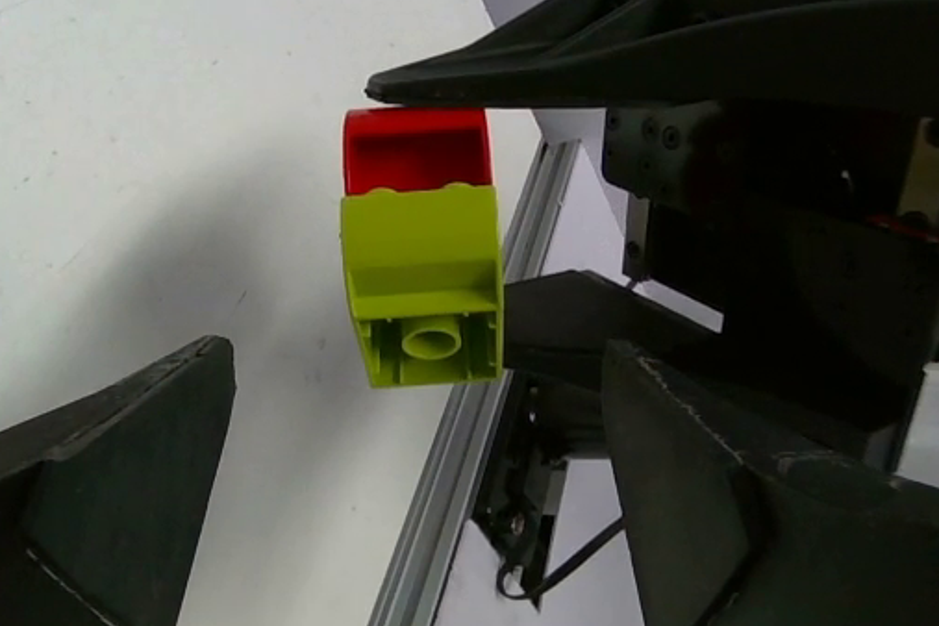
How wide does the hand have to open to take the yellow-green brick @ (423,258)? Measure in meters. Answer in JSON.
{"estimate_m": 0.031}
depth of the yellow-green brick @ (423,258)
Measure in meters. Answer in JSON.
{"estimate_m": 0.144}
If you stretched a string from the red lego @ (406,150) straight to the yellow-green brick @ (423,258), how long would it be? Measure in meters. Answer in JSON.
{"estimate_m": 0.030}
